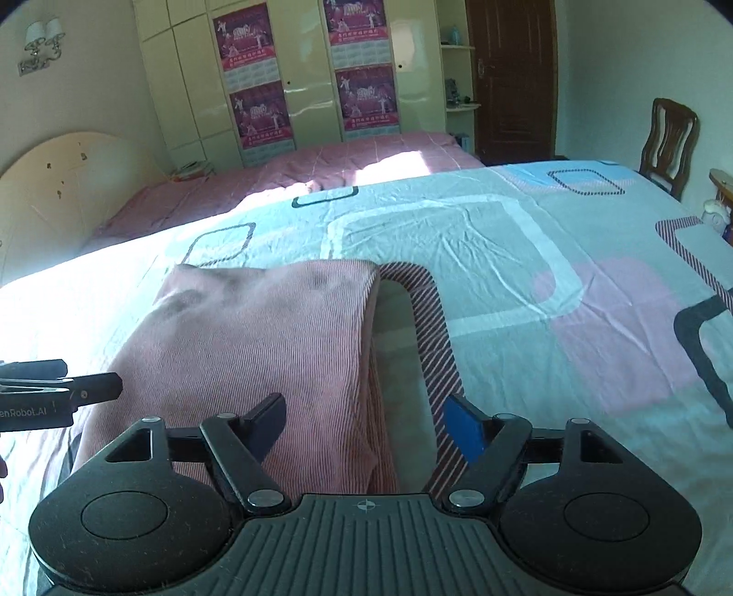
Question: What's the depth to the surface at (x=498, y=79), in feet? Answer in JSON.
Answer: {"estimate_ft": 7.5}

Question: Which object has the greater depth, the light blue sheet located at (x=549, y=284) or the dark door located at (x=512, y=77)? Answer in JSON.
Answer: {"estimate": "dark door"}

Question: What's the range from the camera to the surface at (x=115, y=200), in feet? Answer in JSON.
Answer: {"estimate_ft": 5.0}

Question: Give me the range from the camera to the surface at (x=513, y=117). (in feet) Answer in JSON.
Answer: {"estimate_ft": 8.2}

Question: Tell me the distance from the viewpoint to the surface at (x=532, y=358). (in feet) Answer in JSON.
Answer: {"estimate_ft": 0.8}

